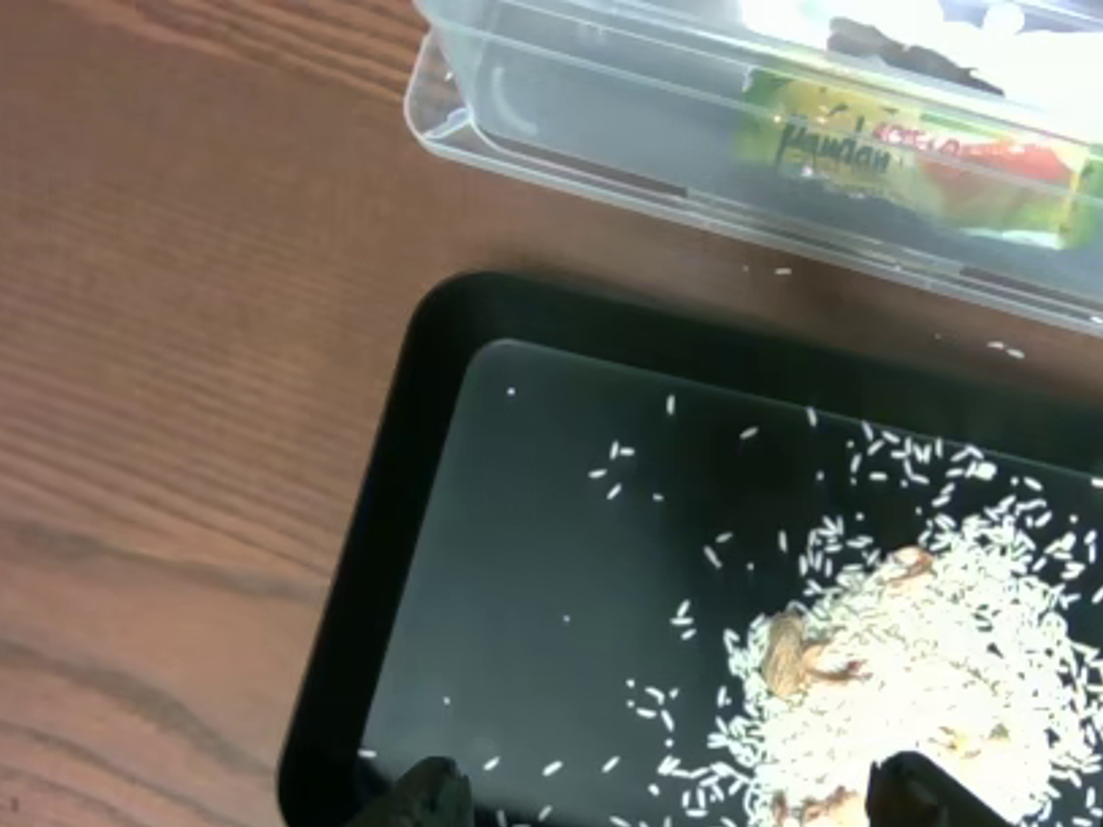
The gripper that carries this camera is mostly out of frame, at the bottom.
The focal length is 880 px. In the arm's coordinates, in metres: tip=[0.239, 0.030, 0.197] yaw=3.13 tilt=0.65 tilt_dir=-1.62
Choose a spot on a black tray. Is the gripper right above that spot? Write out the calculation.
Black tray: pixel (489, 633)
Going straight down, the gripper lands at: (637, 706)
Offset right in the image ≈ -0.050 m
Offset up in the image ≈ 0.023 m
Image right, in the arm's axes = (cos(yaw), sin(yaw)) = (cos(3.13), sin(3.13)) = (-1.000, 0.012)
Image up, in the arm's axes = (-sin(yaw), cos(yaw)) = (-0.012, -1.000)
Move = offset right × image right + offset up × image up = -0.050 × (-1.000, 0.012) + 0.023 × (-0.012, -1.000) = (0.050, -0.024) m
New position = tip + move = (0.239, 0.030) + (0.050, -0.024) = (0.289, 0.006) m
Distance to move = √(0.050² + (-0.024)²) = 0.055 m
Lined up (within 0.02 m)? 0.055 ≥ 0.02, so no
